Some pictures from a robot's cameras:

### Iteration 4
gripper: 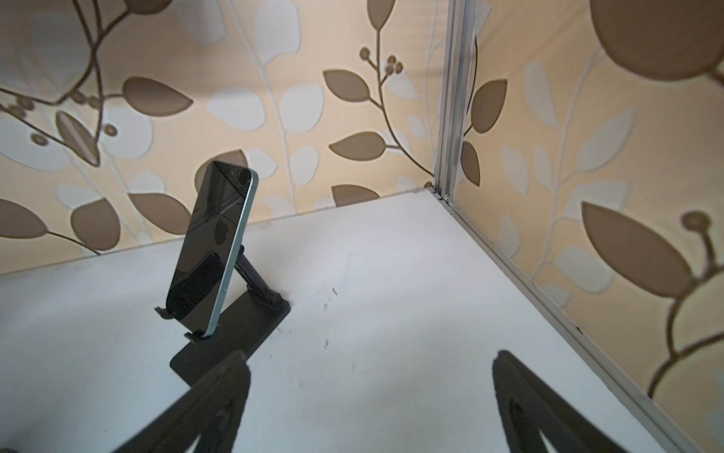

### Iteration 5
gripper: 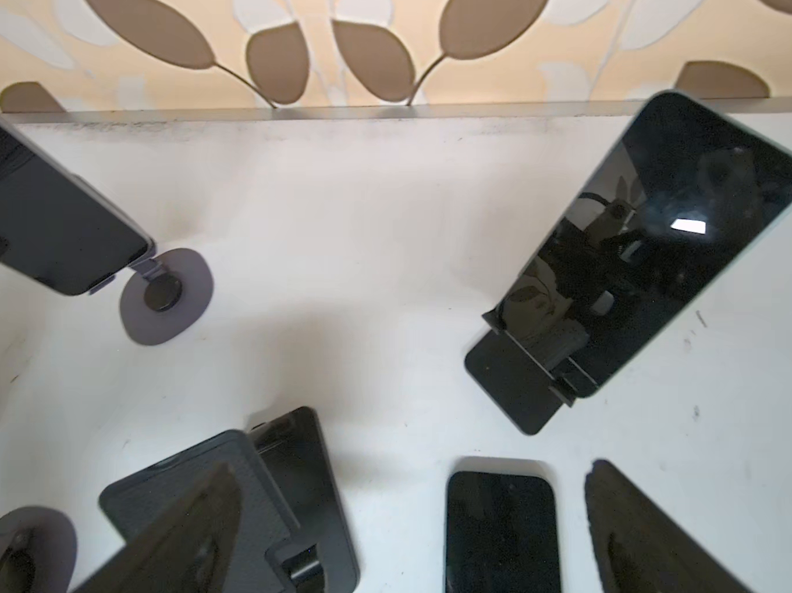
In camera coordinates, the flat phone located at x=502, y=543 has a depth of 247 mm.
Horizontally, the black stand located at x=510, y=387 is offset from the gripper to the right.
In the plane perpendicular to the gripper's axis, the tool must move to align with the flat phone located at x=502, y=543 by 58 mm right and 175 mm down.
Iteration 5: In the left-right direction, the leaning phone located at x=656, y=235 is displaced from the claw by 119 mm right.
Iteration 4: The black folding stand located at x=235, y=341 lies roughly 252 mm from the fingertips.
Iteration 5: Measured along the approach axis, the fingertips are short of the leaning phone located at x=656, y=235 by 111 mm.
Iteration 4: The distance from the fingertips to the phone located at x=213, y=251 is 205 mm.
